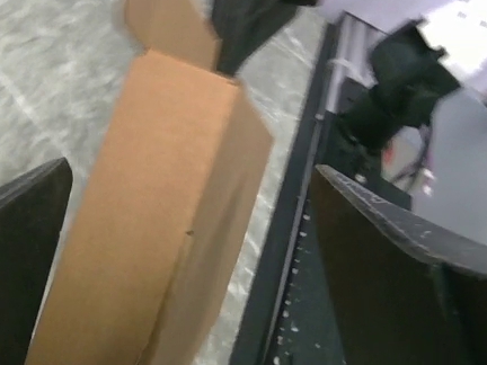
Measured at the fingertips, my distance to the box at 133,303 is 50 millimeters.
